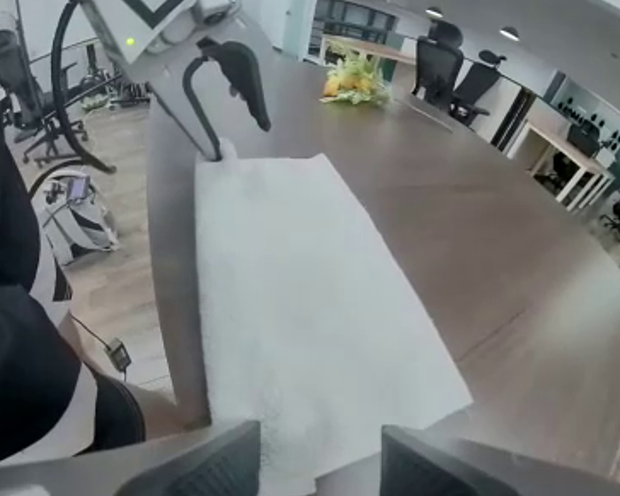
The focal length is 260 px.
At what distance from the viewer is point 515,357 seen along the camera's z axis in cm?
16.5

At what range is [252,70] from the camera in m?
0.21

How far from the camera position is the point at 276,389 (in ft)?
0.42

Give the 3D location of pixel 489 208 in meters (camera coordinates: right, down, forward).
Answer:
(0.262, -0.067, 0.336)

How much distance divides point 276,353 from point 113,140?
8.801 ft

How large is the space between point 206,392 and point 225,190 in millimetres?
191

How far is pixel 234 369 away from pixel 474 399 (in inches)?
6.34

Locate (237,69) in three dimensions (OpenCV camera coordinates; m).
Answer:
(-0.065, -0.164, 0.215)

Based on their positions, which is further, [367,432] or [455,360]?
[455,360]

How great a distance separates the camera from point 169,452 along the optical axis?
6.1 centimetres

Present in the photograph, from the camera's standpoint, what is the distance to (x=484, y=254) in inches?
9.95

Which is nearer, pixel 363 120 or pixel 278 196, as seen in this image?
pixel 278 196

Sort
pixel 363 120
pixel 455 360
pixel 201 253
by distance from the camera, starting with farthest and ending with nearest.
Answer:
1. pixel 363 120
2. pixel 201 253
3. pixel 455 360

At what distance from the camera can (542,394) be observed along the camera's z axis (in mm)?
142

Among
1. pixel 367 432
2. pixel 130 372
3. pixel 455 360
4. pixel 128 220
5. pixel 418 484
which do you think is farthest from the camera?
pixel 128 220

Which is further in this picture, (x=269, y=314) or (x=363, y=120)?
(x=363, y=120)

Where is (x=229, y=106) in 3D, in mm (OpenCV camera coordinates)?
(-142, -254, 438)

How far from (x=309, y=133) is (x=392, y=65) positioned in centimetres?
381.6

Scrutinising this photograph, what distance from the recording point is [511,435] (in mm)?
118

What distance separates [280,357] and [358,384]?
5.0cm

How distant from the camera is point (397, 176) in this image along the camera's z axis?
33.7 centimetres

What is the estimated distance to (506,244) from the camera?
279 mm

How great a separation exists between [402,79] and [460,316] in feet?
12.90
